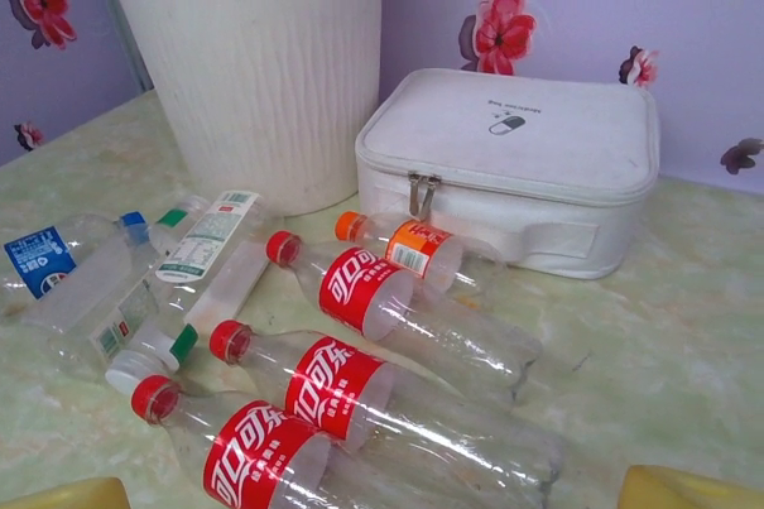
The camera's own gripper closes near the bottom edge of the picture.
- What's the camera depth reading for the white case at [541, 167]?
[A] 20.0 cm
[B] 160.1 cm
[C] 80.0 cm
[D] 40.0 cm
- [D]
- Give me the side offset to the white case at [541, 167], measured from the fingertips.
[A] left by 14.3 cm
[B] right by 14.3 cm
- [B]
